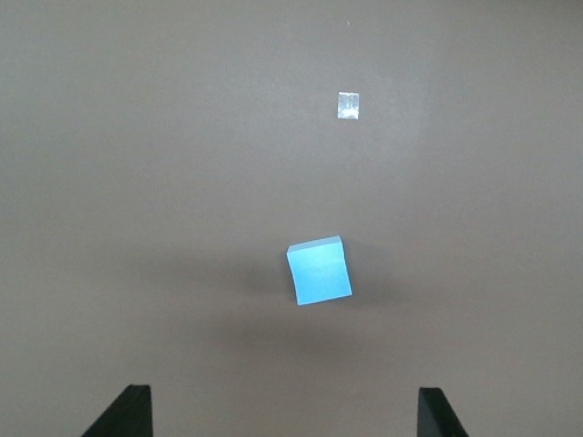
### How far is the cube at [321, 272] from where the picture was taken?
0.495 meters

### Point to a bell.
not found

